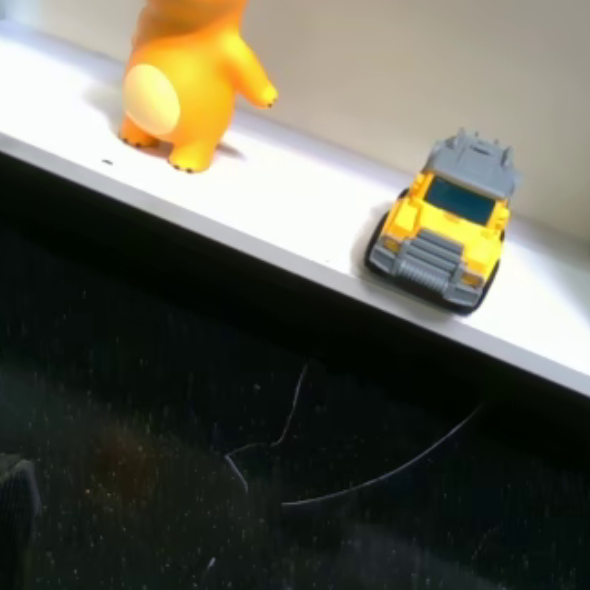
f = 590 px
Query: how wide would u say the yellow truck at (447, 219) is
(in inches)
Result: About 2.1 inches.
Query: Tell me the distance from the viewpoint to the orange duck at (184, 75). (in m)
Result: About 0.316 metres.
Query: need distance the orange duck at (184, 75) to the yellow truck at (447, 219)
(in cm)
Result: About 16.0 centimetres.
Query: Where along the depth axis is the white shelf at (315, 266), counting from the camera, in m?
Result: About 0.310 metres.
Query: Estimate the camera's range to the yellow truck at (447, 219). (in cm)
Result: About 27.9 centimetres.
